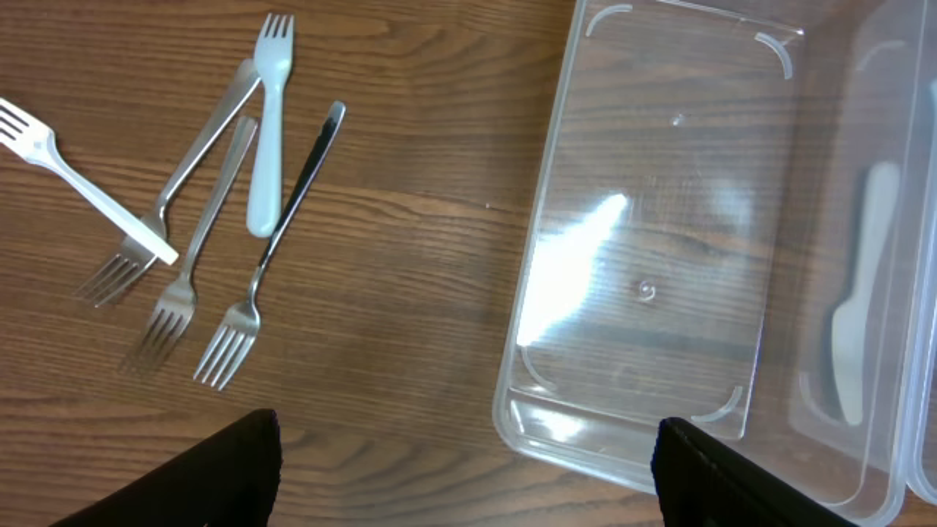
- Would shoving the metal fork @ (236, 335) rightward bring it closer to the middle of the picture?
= yes
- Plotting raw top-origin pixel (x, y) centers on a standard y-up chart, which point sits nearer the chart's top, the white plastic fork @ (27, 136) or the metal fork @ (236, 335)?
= the metal fork
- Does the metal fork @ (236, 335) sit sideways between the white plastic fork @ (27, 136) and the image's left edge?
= no
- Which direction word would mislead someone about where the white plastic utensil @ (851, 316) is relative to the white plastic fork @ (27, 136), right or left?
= left
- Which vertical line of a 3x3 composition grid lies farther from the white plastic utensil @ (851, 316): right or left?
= left
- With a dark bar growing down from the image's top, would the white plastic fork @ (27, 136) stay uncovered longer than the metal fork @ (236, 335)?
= no
